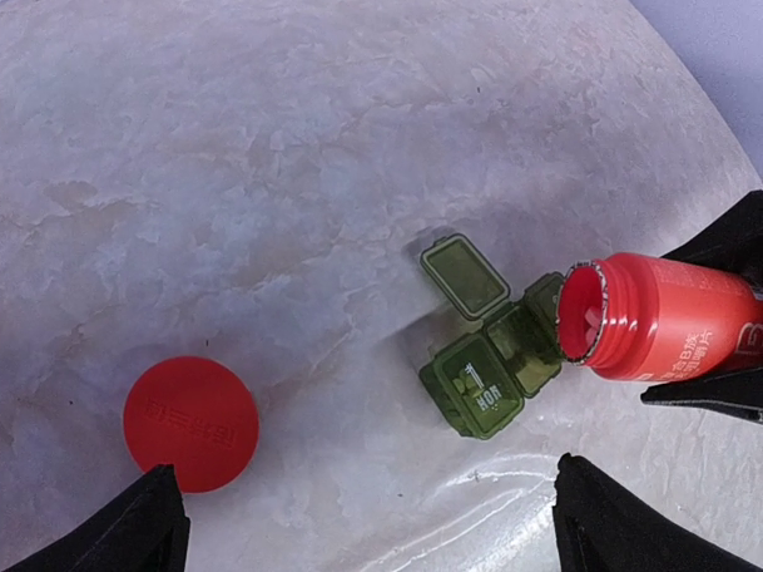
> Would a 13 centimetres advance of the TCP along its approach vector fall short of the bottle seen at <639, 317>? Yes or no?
no
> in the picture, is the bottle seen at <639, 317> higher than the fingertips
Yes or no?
yes
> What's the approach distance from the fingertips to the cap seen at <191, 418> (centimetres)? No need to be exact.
5
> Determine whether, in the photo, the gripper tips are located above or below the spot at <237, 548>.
above
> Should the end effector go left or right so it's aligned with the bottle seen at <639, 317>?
right
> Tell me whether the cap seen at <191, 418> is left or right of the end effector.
left
